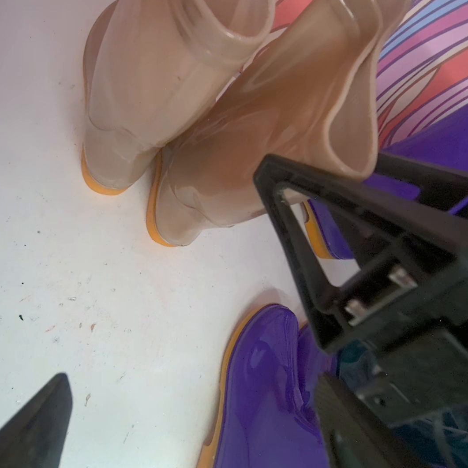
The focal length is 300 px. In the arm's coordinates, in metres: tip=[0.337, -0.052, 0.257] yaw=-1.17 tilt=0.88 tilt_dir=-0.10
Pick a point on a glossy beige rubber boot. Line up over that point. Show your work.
Glossy beige rubber boot: at (171, 41)
Going straight down, the gripper lands at: (71, 338)
Error right in the picture ≈ -0.004 m
Error up in the picture ≈ 0.140 m
Picture right, in the arm's axes = (cos(yaw), sin(yaw)) = (cos(-1.17), sin(-1.17)) = (0.390, -0.921)
Picture up, in the arm's axes = (-sin(yaw), cos(yaw)) = (0.921, 0.390)
Move = error right × picture right + error up × picture up = -0.004 × (0.390, -0.921) + 0.140 × (0.921, 0.390) = (0.127, 0.058) m
Target = tip + move = (0.337, -0.052) + (0.127, 0.058) = (0.464, 0.006) m
Distance to move = √(0.127² + 0.058²) = 0.140 m
Lined up to begin with (within 0.02 m)? 0.140 ≥ 0.02, so no
